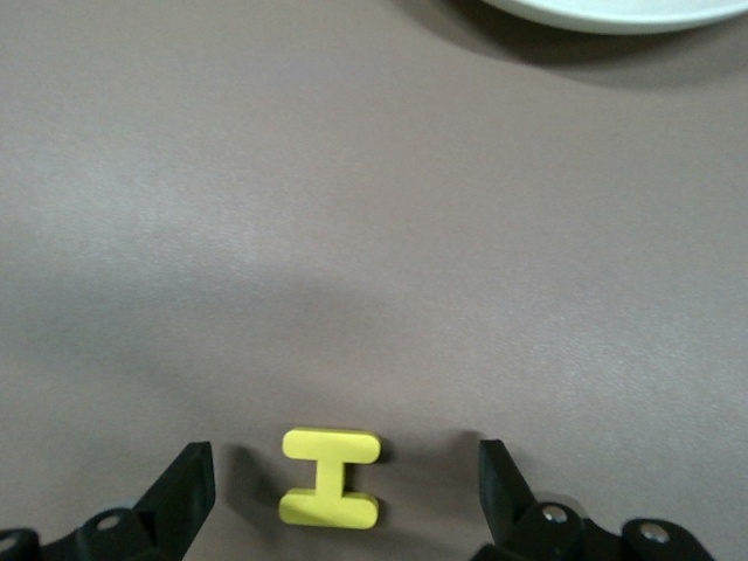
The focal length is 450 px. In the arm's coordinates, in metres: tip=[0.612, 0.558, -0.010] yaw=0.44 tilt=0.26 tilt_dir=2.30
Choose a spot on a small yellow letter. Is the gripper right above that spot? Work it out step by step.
Small yellow letter: at (323, 505)
Spot straight below the gripper: (346, 446)
Gap right in the picture ≈ -0.006 m
Gap up in the picture ≈ -0.015 m
Picture right, in the arm's axes = (cos(yaw), sin(yaw)) = (cos(0.44), sin(0.44)) = (0.905, 0.426)
Picture up, in the arm's axes = (-sin(yaw), cos(yaw)) = (-0.426, 0.905)
Move = gap right · picture right + gap up · picture up = -0.006 · (0.905, 0.426) + (-0.015) · (-0.426, 0.905) = (0.001, -0.016) m
New position = tip + move = (0.612, 0.558) + (0.001, -0.016) = (0.613, 0.542) m
Distance to move = √(0.001² + (-0.016)²) = 0.016 m
Lined up (within 0.02 m)? 0.016 < 0.02, so yes
